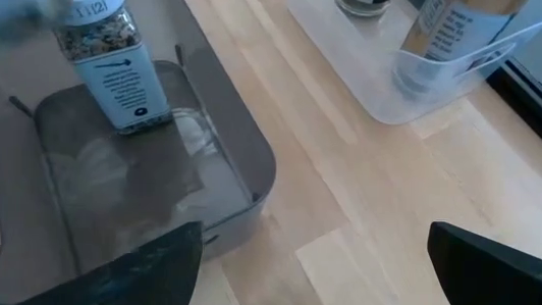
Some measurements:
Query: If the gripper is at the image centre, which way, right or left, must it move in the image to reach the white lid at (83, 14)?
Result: Left
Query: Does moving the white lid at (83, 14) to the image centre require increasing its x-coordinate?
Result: Yes
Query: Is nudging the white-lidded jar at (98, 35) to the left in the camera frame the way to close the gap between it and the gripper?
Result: No
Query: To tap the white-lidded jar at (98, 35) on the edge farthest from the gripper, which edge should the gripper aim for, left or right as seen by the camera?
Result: Left
